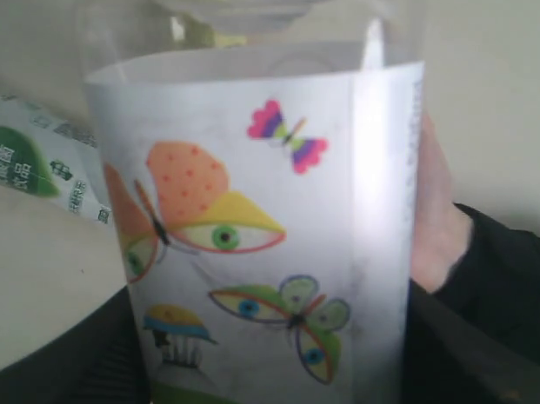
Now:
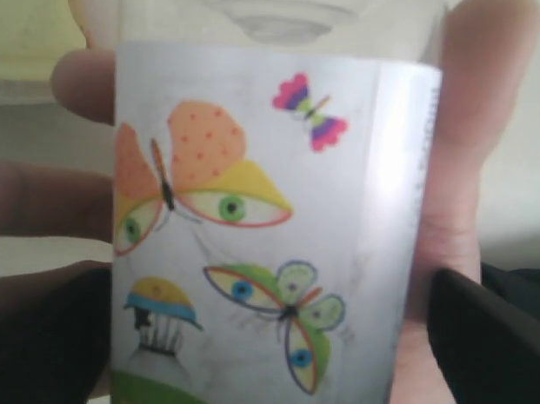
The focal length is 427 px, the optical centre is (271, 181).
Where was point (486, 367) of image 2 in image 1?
on the gripper
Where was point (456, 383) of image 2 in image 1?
on the gripper
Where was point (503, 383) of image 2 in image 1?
on the gripper
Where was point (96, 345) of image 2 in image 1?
on the gripper
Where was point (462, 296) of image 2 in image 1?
on the gripper
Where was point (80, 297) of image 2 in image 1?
on the gripper
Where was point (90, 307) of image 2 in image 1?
on the gripper
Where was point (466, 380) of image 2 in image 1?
on the gripper
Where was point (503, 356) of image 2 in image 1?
on the gripper
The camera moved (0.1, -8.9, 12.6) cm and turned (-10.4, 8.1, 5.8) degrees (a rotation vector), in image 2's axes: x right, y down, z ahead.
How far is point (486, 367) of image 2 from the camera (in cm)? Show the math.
In image 1: it moves with the camera, so can't triangulate
Depth ≈ 9.3 cm
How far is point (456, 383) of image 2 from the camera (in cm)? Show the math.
In image 1: it moves with the camera, so can't triangulate
Depth ≈ 10.6 cm
